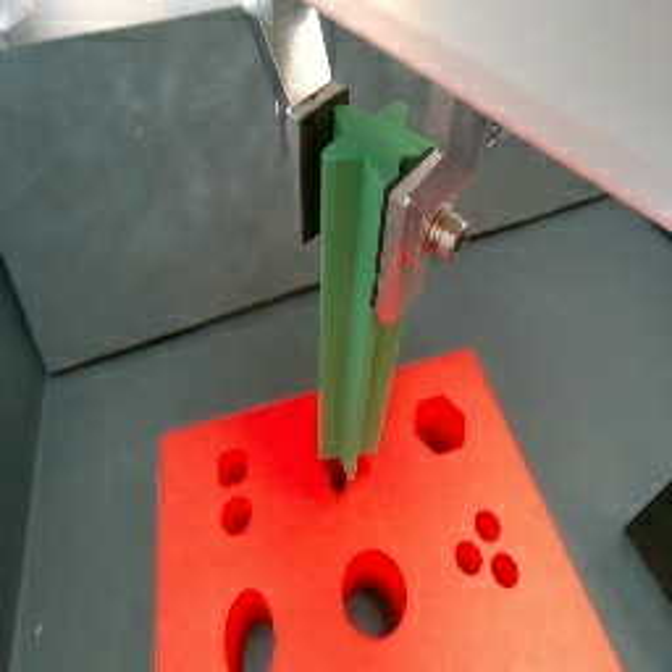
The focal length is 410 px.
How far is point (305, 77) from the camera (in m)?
0.126
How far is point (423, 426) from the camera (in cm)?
30.5
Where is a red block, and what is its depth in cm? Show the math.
Pixel: (455, 531)
Opposite edges: (161, 511), (544, 511)
Span in pixels = 544 − 161 = 383 px
True span ≈ 23.5 cm
Distance = focal length × true span / span in pixels = 410 × 23.5 / 383 = 25.2 cm
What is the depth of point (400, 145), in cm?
12.4
